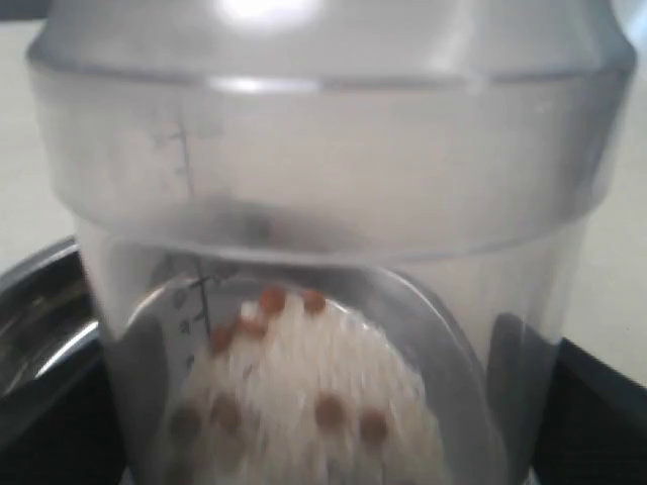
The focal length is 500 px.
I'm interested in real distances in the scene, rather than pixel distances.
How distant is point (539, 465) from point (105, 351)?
0.282ft

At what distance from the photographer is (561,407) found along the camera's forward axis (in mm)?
87

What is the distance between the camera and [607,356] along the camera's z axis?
321mm

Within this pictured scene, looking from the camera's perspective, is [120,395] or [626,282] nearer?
[120,395]

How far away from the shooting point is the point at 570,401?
8.4 cm

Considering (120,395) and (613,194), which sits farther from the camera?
(613,194)

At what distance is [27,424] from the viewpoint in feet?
0.240

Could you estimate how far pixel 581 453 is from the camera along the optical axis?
0.080m

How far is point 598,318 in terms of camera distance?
0.347 m

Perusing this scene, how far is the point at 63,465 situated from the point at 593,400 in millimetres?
82

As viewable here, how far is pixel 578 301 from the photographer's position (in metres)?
0.355

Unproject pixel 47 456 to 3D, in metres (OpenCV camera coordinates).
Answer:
(-0.038, 0.033, 0.070)

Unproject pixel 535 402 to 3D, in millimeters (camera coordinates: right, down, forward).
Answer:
(42, 36, 98)

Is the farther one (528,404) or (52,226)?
(52,226)

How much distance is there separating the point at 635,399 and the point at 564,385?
10mm

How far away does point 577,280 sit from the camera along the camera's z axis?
1.225ft

